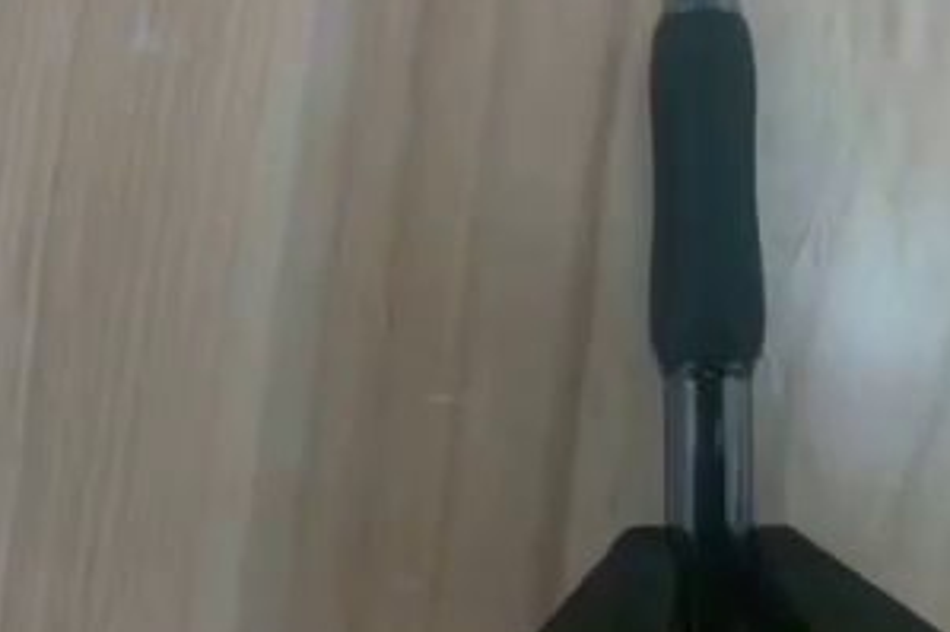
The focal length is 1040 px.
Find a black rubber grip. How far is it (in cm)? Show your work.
Position in the image: (703, 242)
Opposite edges: (708, 11), (708, 366)
Span in pixels = 366 - 11 = 355 px
Real span ≈ 3.3 cm
Depth = focal length × real span / span in pixels = 1040 × 3.3 / 355 = 9.7 cm
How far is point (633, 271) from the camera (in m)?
0.101
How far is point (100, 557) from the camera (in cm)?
10.1
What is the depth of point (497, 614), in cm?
10.2
